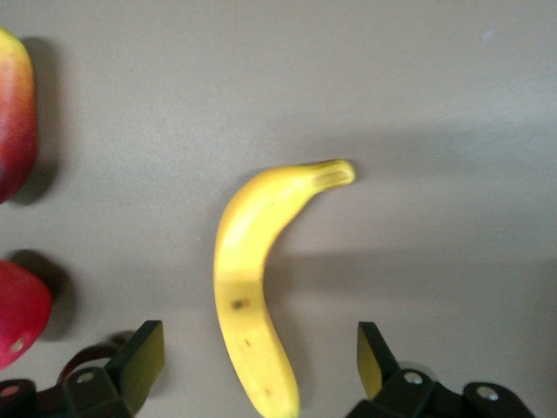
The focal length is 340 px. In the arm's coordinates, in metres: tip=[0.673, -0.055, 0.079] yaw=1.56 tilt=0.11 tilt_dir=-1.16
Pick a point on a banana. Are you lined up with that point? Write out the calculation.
Banana: pixel (253, 279)
Spot straight below the gripper: (278, 281)
Error right in the picture ≈ -0.012 m
Error up in the picture ≈ 0.013 m
Picture right, in the arm's axes = (cos(yaw), sin(yaw)) = (cos(1.56), sin(1.56)) = (0.011, 1.000)
Picture up, in the arm's axes = (-sin(yaw), cos(yaw)) = (-1.000, 0.011)
Move = error right × picture right + error up × picture up = -0.012 × (0.011, 1.000) + 0.013 × (-1.000, 0.011) = (-0.013, -0.012) m
New position = tip + move = (0.673, -0.055) + (-0.013, -0.012) = (0.660, -0.067) m
Distance to move = √((-0.013)² + (-0.012)²) = 0.018 m
Lined up (within 0.02 m)? 0.018 < 0.02, so yes
